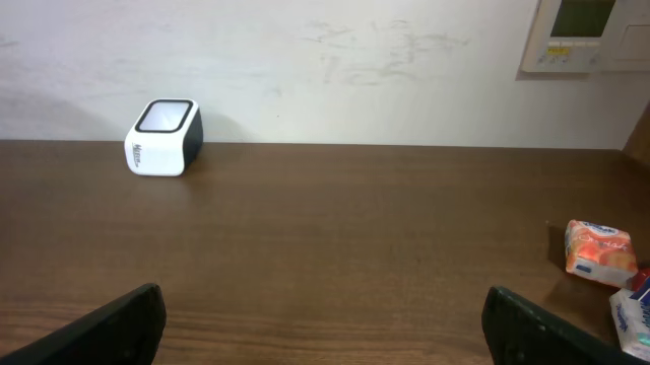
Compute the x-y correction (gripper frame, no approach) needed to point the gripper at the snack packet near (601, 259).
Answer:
0.270 m to the right; 0.129 m down
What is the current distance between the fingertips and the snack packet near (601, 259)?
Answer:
Approx. 0.353 m
